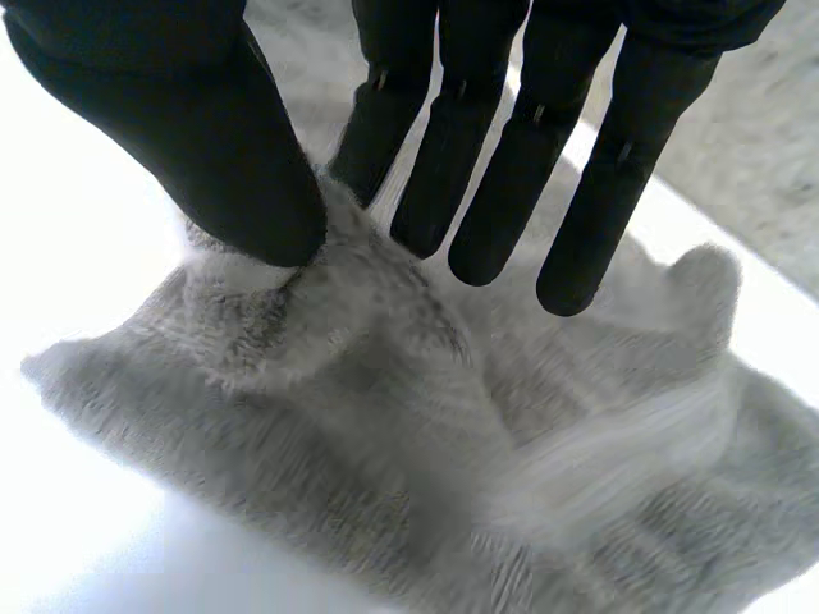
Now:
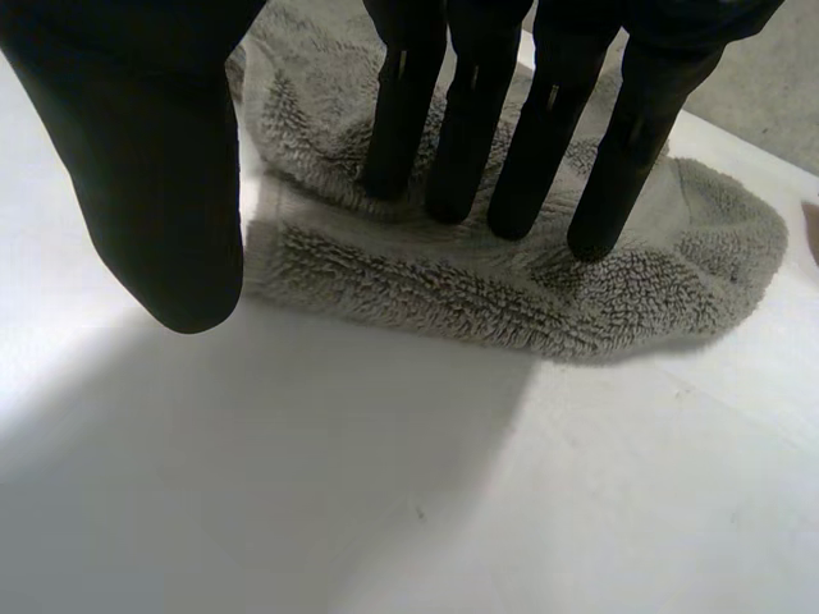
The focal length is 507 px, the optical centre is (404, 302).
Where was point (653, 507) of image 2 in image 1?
out of view
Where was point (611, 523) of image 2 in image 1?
out of view
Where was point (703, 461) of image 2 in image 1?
out of view
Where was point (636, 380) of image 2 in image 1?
out of view
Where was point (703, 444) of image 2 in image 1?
out of view
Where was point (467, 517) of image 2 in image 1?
out of view
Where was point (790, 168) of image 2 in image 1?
out of view
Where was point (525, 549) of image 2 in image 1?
out of view
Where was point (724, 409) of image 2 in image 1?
out of view
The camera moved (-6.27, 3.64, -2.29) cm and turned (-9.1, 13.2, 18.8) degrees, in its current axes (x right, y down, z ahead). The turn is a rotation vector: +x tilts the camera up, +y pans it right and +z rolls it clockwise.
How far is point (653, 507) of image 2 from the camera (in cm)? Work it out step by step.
In image 1: out of view, so can't triangulate
Depth by eye ≈ 12.6 cm
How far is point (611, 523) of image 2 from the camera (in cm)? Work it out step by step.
In image 1: out of view, so can't triangulate
Depth by eye ≈ 11.9 cm
